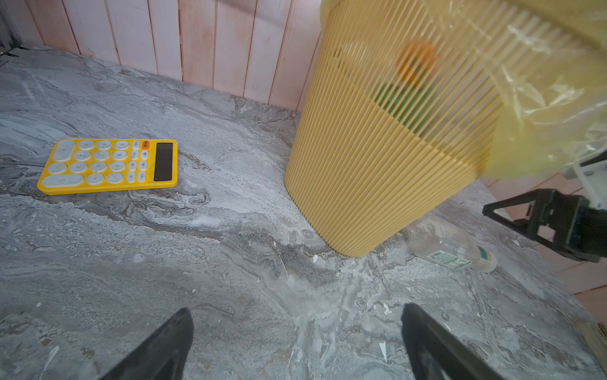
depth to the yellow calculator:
10.5 inches.
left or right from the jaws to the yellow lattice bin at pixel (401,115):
Right.
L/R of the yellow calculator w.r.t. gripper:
Left.
